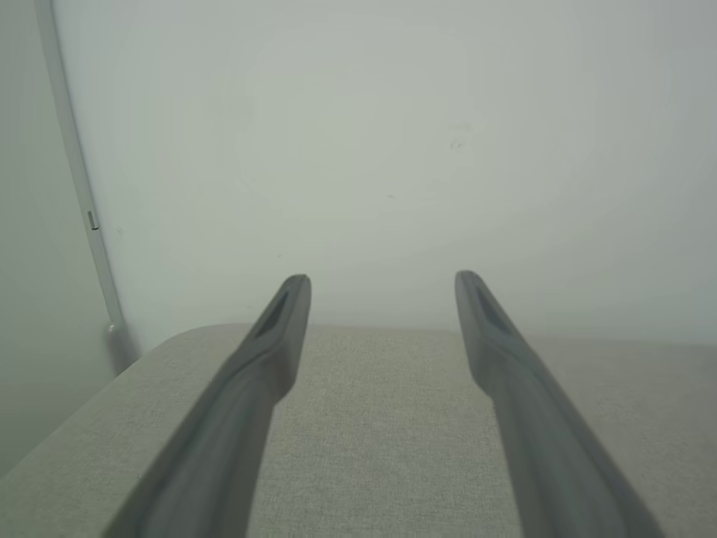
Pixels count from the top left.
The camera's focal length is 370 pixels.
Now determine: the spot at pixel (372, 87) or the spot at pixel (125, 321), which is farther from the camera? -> The spot at pixel (125, 321)
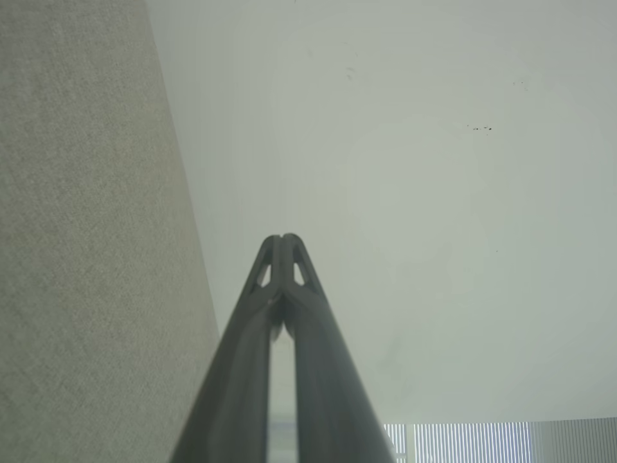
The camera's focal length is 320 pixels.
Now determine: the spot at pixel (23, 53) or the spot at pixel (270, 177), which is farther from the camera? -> The spot at pixel (270, 177)
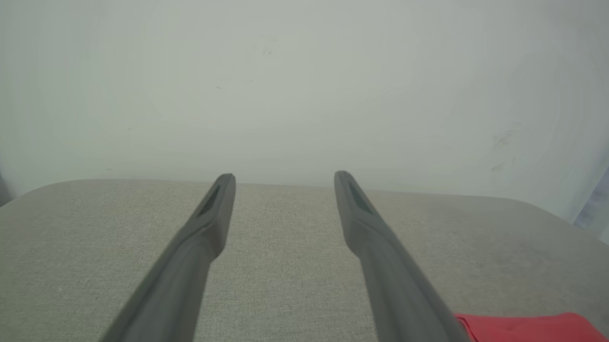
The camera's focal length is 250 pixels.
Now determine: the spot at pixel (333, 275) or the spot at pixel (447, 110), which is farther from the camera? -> The spot at pixel (447, 110)
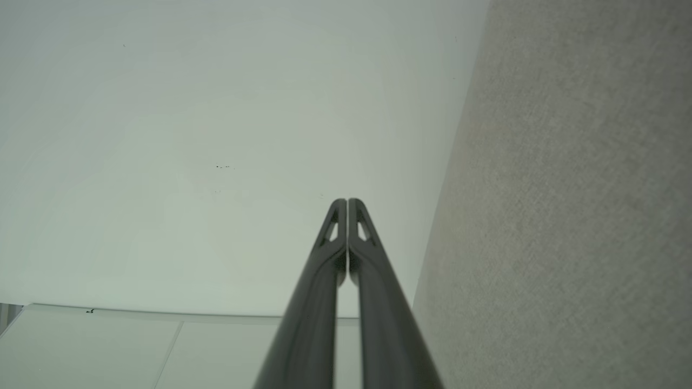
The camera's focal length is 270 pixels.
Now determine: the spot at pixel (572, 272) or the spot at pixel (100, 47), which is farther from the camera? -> The spot at pixel (100, 47)
